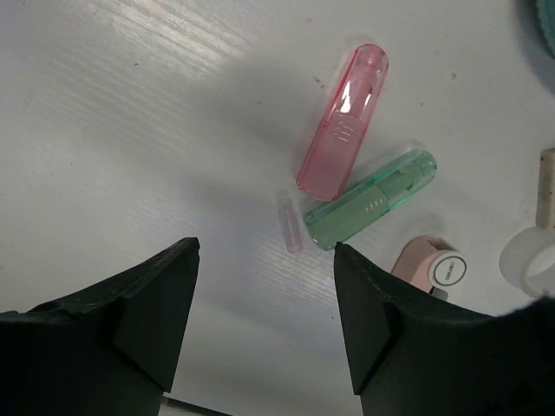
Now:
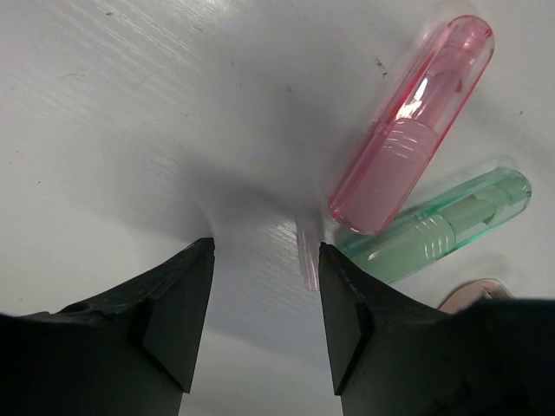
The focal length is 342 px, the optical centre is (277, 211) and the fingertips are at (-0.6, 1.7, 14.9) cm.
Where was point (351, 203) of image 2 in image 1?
[311, 178]
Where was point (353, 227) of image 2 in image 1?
[315, 196]
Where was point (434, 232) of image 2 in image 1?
[373, 199]
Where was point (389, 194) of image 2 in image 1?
[338, 167]
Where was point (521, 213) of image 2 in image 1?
[432, 181]
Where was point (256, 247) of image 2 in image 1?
[244, 226]
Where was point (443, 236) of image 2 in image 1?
[379, 201]
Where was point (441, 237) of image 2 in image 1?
[378, 202]
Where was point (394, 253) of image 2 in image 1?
[347, 215]
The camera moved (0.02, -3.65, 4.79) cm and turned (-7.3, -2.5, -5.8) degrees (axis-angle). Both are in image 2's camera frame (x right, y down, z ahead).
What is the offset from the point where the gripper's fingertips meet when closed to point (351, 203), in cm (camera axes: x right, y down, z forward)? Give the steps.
Match in image 1: (311, 178)
Lens distortion: small
With the camera's turn undone = (311, 178) rotated by (7.3, 2.5, 5.8) degrees = (332, 137)
Parallax in y = 137 − 203 = -66 px
Pixels from centre = 137 − 211 = -74 px
Depth = (focal length × move down − pixels from centre × move ahead) / parallax = (342 × (-3.65) − (-74) × 4.79) / (-66) = (-1248.3 − (-354.46)) / (-66) = -893.84 / (-66) = 13.5 cm
Right of the camera = (x − centre x) × depth / focal length = (351 − 277) × 13.5 / 342 = 2.9 cm
Down from the camera = (y − centre y) × depth / focal length = (203 − 211) × 13.5 / 342 = -0.3 cm
From the fingertips = (right, down, depth) − fingertips = (2.9, -0.3, 13.5) − (-0.6, 1.7, 14.9) = (3.5, -2.0, -1.4) cm
Between the fingers? no
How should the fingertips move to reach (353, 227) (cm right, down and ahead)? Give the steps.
Match in image 1: (315, 196)
Lens distortion: small
With the camera's turn undone = (315, 196) rotated by (7.3, 2.5, 5.8) degrees = (334, 156)
Parallax in y = 156 − 227 = -71 px
Pixels from centre = 156 − 211 = -55 px
Depth = (focal length × move down − pixels from centre × move ahead) / parallax = (342 × (-3.65) − (-55) × 4.79) / (-71) = (-1248.3 − (-263.45)) / (-71) = -984.85 / (-71) = 13.9 cm
Right of the camera = (x − centre x) × depth / focal length = (353 − 277) × 13.9 / 342 = 3.1 cm
Down from the camera = (y − centre y) × depth / focal length = (227 − 211) × 13.9 / 342 = 0.7 cm
From the fingertips = (right, down, depth) − fingertips = (3.1, 0.7, 13.9) − (-0.6, 1.7, 14.9) = (3.7, -1.0, -1.0) cm
Between the fingers? maybe
